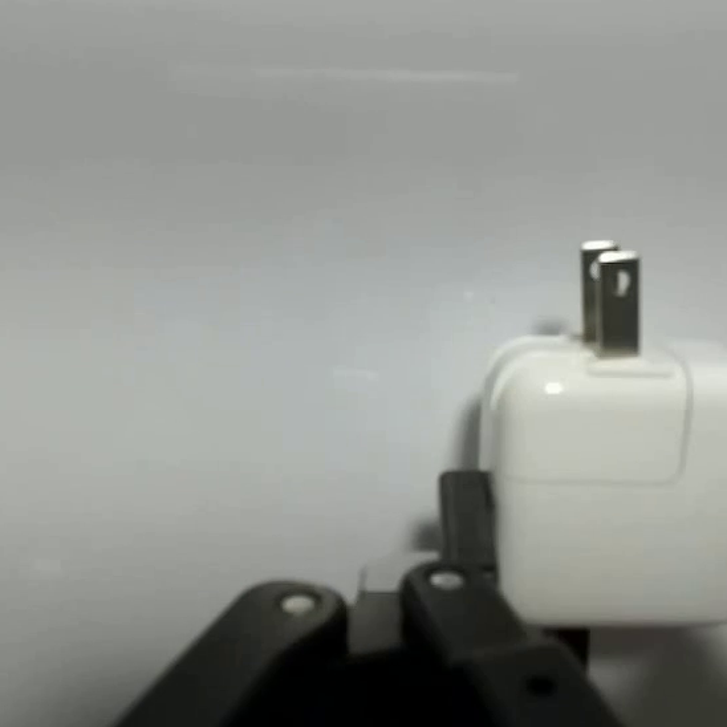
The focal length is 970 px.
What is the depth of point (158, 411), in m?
0.19
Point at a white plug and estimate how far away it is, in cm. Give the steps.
Position in the image: (626, 438)
Opposite edges: (628, 252), (628, 624)
Size in pixels = 624 − 252 = 372 px
True size ≈ 6.0 cm
Distance = focal length × true size ÷ size in pixels = 970 × 6.0 ÷ 372 = 15.6 cm
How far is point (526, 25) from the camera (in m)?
0.18
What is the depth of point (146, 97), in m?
0.18
